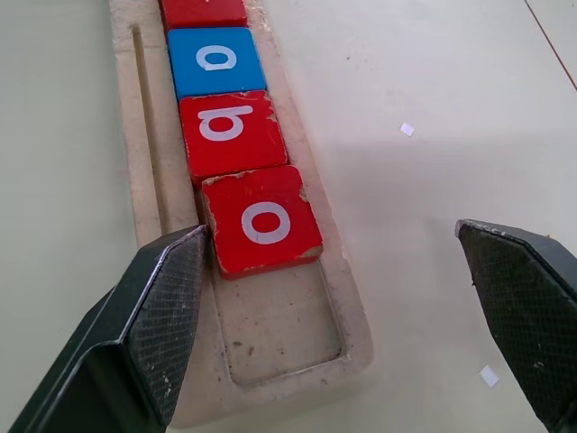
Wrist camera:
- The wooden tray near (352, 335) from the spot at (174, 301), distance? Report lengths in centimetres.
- 5.4 centimetres
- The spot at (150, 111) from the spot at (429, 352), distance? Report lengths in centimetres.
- 12.0 centimetres
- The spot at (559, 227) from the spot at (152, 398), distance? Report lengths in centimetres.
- 15.3 centimetres
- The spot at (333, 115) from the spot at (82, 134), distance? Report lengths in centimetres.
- 9.3 centimetres
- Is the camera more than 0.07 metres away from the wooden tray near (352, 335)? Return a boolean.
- true
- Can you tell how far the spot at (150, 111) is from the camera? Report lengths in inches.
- 4.8 inches
